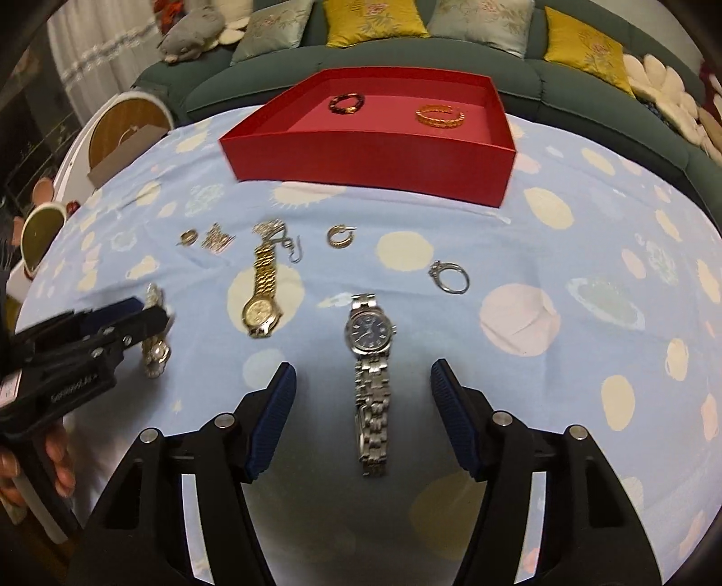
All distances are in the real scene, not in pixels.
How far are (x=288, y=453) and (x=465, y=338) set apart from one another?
10.4cm

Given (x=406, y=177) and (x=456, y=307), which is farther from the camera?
(x=406, y=177)

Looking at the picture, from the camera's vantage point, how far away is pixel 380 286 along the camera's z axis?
0.510ft

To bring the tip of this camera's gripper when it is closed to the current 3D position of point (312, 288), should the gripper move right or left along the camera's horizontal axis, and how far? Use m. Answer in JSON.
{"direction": "left", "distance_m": 0.030}

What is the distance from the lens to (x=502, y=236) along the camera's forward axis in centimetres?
16.5

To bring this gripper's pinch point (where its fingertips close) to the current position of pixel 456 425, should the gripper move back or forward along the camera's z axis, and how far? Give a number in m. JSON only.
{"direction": "back", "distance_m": 0.046}

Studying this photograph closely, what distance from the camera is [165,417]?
0.123 meters

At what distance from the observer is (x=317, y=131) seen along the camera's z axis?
0.171 meters

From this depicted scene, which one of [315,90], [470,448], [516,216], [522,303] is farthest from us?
[315,90]

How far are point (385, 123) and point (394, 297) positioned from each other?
0.748 ft

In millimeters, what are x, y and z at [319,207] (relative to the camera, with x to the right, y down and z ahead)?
(-30, -61, 192)

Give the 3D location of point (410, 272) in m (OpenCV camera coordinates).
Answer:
(0.028, -0.011, 0.158)

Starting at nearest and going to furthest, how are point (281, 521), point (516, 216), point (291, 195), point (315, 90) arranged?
point (281, 521), point (516, 216), point (291, 195), point (315, 90)

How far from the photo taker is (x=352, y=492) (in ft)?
0.326

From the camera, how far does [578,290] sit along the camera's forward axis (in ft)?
0.447

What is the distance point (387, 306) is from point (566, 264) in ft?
0.411

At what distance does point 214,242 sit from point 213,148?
0.705 ft

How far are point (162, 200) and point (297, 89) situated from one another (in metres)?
0.214

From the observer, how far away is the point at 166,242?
209mm

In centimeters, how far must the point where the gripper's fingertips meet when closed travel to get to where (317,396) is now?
2.6

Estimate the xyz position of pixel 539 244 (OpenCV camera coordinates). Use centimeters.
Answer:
(12.1, -3.2, 15.9)

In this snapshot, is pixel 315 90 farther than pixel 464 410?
Yes

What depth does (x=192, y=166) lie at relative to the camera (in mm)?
286

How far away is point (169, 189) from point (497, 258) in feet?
1.172

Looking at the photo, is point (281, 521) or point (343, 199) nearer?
point (281, 521)

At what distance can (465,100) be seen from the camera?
29.3 centimetres

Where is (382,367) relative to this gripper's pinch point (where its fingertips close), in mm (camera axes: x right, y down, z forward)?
(9, 0, 1)
